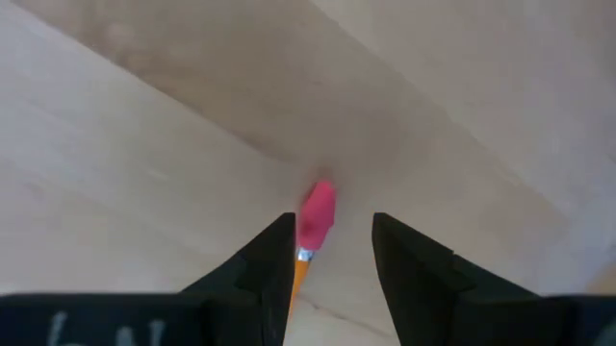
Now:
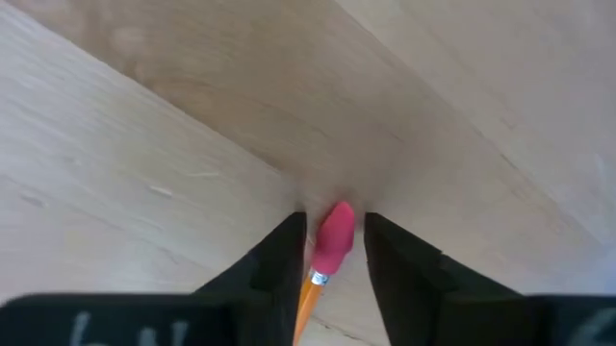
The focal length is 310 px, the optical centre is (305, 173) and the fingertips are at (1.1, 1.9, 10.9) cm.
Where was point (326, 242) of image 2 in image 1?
[310, 219]
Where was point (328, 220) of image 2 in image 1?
[311, 198]
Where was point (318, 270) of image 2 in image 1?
[303, 246]
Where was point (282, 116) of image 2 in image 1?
[264, 104]
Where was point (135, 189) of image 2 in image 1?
[130, 174]
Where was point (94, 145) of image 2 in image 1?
[92, 133]
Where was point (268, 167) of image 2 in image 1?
[253, 151]
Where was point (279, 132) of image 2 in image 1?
[262, 118]
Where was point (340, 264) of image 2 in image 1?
[324, 240]
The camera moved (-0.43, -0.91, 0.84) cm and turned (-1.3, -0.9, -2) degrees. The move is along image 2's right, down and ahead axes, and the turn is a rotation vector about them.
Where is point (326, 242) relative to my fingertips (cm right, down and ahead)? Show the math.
In image 1: (310, 219)
Lens distortion: small
Without the rotation = (310, 219) rotated by (1.3, 0.9, 2) degrees = (313, 212)
Shift in y = 212 - 242 = -30 px
Pixels from centre = 212 - 173 = 39 px
Depth = (focal length * move down - pixels from centre * move ahead) / shift = (310 * (-0.91) - 39 * 0.84) / (-30) = (-282.1 - 32.76) / (-30) = -314.86 / (-30) = 10.5 cm
Right of the camera = (x - centre x) * depth / focal length = (326 - 305) * 10.5 / 310 = 0.7 cm
Down from the camera = (y - centre y) * depth / focal length = (242 - 173) * 10.5 / 310 = 2.3 cm
From the fingertips = (right, down, depth) - fingertips = (0.7, 2.3, 10.5) - (1.1, 1.9, 10.9) = (-0.4, 0.4, -0.4) cm
Between the fingers? yes
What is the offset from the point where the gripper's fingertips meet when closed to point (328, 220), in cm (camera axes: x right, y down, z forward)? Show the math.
In image 1: (311, 198)
Lens distortion: small
Without the rotation = (311, 198) rotated by (1.3, 0.9, 2) degrees = (315, 191)
Shift in y = 191 - 220 = -29 px
Pixels from centre = 191 - 173 = 18 px
Depth = (focal length * move down - pixels from centre * move ahead) / shift = (310 * (-0.91) - 18 * 0.84) / (-29) = (-282.1 - 15.12) / (-29) = -297.22 / (-29) = 10.2 cm
Right of the camera = (x - centre x) * depth / focal length = (328 - 305) * 10.2 / 310 = 0.8 cm
Down from the camera = (y - centre y) * depth / focal length = (220 - 173) * 10.2 / 310 = 1.5 cm
From the fingertips = (right, down, depth) - fingertips = (0.8, 1.5, 10.2) - (1.1, 1.9, 10.9) = (-0.3, -0.4, -0.7) cm
Between the fingers? yes
